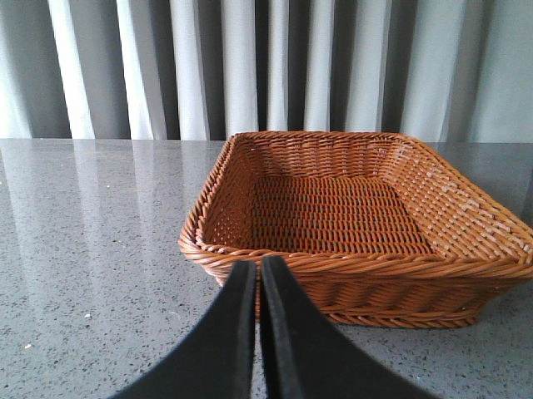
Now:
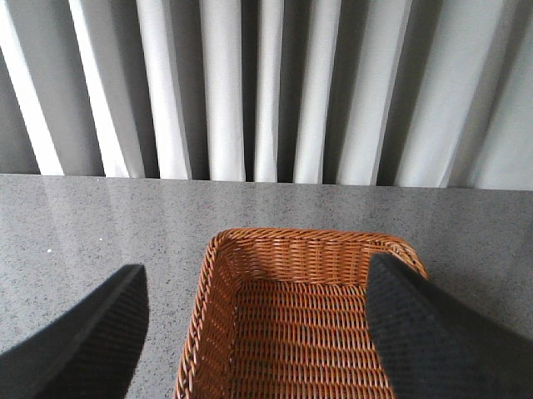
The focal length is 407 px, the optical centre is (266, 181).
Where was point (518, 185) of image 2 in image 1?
[512, 138]
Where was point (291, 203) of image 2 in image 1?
hidden
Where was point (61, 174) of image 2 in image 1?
[91, 136]
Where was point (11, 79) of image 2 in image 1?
[58, 47]
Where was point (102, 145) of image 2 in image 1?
[131, 107]
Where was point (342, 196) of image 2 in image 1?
hidden
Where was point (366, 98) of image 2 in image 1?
[364, 53]
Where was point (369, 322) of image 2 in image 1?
on the gripper
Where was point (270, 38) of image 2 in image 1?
[279, 1]
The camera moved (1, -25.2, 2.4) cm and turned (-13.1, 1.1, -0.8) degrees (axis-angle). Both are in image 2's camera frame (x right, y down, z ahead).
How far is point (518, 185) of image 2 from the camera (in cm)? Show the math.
In image 1: (512, 138)
Lens distortion: small
Without the rotation = (512, 138) rotated by (13.1, -1.1, 0.8) degrees = (515, 45)
Disparity in y = 45 − 185 = -140 px
Pixels from centre = 45 − 181 = -136 px
Depth = (focal length × move down − pixels from centre × move ahead) / disparity = (407 × (-25.2) − (-136) × 2.4) / (-140) = (-10256.4 − (-326.4)) / (-140) = -9930 / (-140) = 70.9 cm
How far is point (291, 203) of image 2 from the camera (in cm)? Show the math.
In image 1: hidden, so can't triangulate
Depth ≈ 67.3 cm
